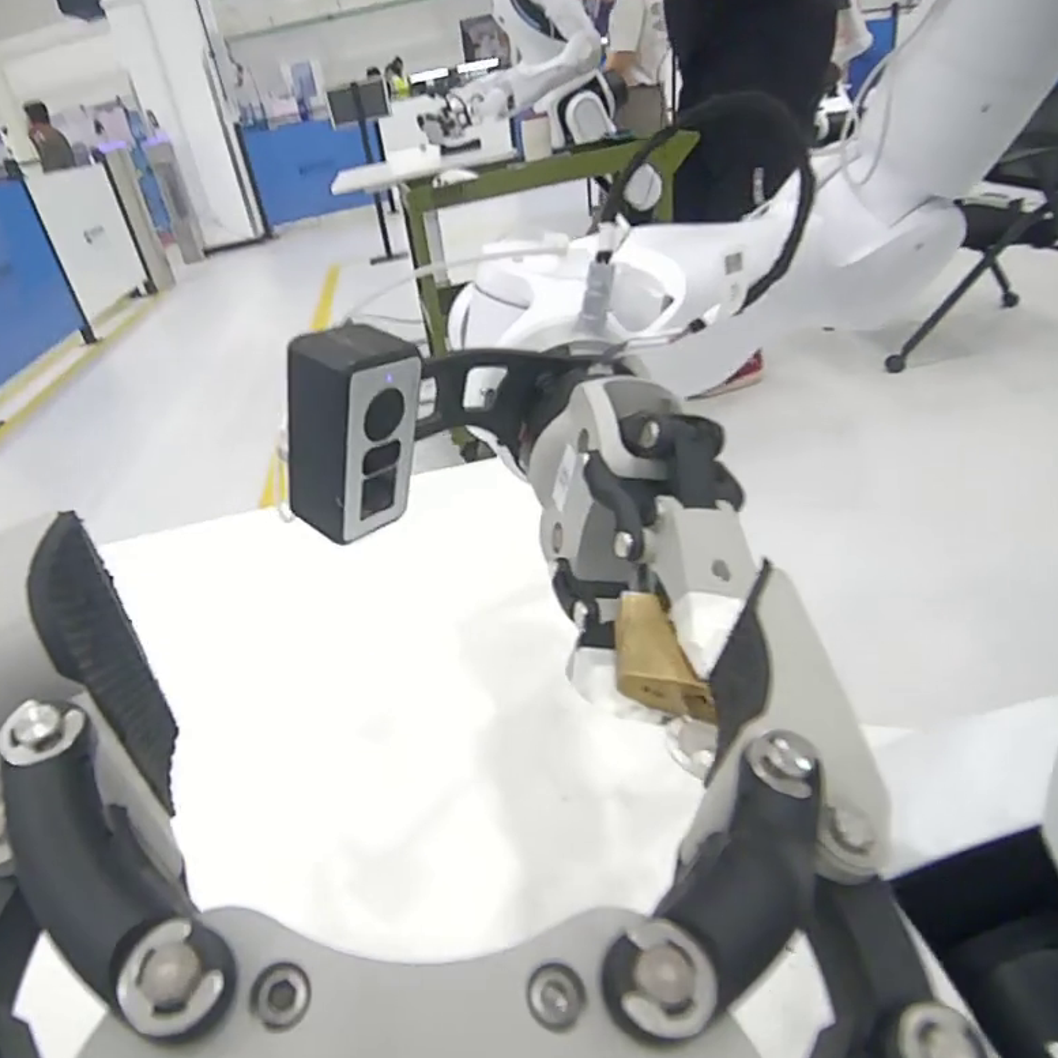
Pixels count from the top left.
**In the real world, how wide is the padlock seen at [651, 655]?**
0.019 m

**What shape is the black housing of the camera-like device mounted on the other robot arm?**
It is a rectangular box shape.

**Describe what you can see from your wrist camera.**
Beyond my open gripper jaws, another white robot arm holds a brass-coloured object over a white table, with workstations, people and another robot arm in the room behind.

**Determine the length of the padlock seen at [651, 655].**
0.034 m

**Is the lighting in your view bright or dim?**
The lighting is bright, with the white table surface looking almost washed out.

